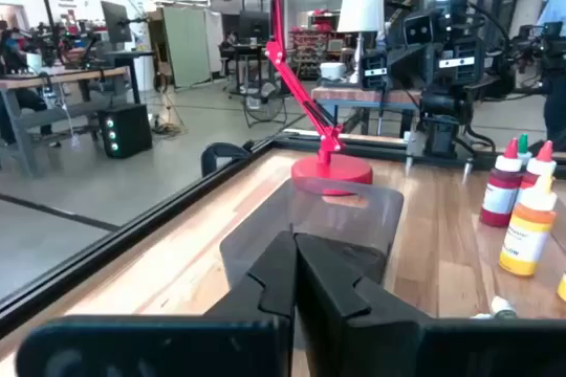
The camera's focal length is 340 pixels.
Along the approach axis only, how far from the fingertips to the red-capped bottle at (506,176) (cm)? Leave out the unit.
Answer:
32
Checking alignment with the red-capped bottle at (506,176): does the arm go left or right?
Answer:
right
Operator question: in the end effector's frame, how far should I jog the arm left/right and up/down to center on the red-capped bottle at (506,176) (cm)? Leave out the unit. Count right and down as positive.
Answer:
30, 8
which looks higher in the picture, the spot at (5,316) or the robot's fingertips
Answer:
the robot's fingertips
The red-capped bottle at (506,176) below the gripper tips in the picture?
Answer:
no
